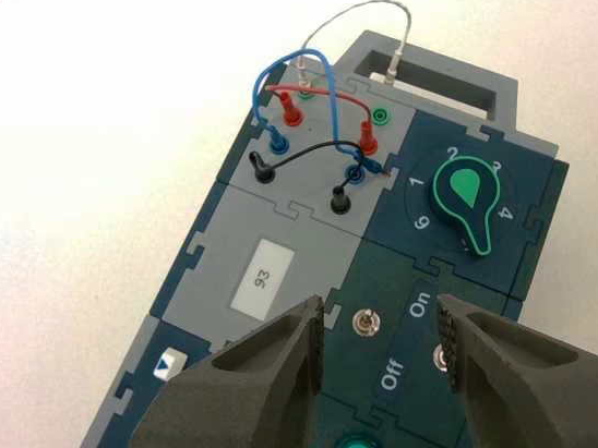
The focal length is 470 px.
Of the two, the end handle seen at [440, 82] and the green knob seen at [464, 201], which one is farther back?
the end handle

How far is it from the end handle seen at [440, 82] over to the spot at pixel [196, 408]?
12.4 inches

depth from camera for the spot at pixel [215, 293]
12.4 inches

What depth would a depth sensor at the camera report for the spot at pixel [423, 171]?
12.3 inches

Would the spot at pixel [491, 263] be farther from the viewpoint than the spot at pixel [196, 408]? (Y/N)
Y

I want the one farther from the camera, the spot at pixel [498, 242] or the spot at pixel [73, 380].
the spot at pixel [73, 380]

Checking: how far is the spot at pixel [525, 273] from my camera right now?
11.2 inches

